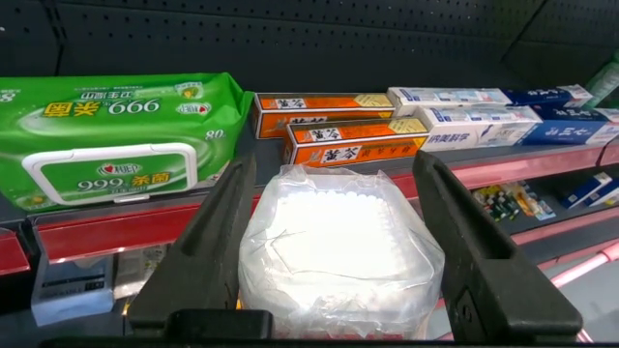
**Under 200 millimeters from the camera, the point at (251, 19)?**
No.

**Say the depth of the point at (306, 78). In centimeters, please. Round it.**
54 centimeters.

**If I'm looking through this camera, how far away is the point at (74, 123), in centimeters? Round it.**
23 centimeters.

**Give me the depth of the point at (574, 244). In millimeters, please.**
1351 millimeters.

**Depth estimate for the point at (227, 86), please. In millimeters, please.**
278 millimeters.

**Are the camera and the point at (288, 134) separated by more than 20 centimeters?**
Yes.

